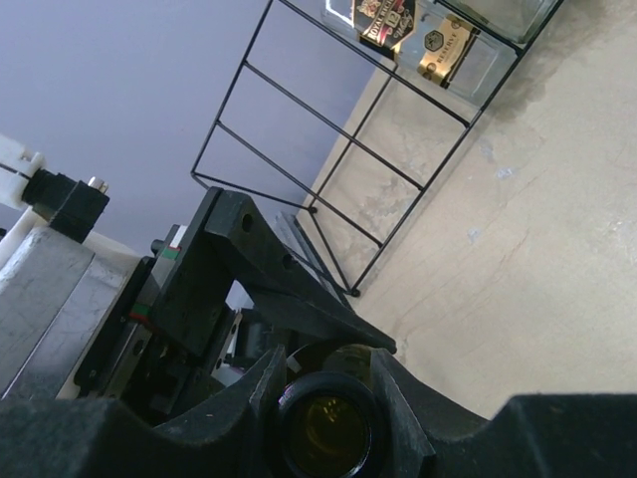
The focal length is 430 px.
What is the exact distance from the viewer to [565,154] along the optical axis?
14.97 inches

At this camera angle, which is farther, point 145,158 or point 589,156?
point 145,158

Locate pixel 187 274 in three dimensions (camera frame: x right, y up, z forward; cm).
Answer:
(-5.0, -1.4, 16.7)

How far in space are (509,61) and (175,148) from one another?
1.601 feet

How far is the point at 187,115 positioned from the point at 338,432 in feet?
2.09

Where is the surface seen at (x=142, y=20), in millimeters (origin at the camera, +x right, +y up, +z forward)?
(-231, 287, 576)

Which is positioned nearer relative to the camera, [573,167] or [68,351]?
[68,351]

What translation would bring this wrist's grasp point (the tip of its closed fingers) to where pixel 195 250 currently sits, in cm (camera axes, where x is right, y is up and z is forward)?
(-5.1, 3.3, 2.4)

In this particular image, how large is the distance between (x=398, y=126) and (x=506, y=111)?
16.6 cm

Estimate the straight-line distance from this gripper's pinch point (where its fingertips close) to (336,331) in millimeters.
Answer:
64

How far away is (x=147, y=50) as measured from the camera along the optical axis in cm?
59.6

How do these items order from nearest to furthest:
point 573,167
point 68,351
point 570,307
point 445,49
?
point 68,351, point 570,307, point 573,167, point 445,49

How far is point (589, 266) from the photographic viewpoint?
13.46 inches

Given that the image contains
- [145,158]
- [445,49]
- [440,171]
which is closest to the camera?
[445,49]

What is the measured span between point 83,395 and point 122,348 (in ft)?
0.06

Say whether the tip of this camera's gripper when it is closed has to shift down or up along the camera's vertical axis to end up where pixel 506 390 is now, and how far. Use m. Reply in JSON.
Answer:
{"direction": "down", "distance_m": 0.098}

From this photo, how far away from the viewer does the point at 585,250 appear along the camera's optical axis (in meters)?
0.35

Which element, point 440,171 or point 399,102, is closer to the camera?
point 440,171

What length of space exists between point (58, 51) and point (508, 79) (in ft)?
1.81

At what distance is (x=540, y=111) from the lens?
1.353 ft

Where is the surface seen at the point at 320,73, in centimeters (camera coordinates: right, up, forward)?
(0.5, 26.2, 68.6)

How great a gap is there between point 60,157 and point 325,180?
39.3 centimetres

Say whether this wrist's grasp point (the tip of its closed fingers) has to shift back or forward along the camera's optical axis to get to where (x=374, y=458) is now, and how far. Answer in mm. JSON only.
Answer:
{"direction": "back", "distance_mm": 46}

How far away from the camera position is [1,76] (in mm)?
561

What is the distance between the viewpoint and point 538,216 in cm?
38.8

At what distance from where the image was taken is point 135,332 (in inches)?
6.20

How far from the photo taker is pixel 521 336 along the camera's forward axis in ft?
1.24
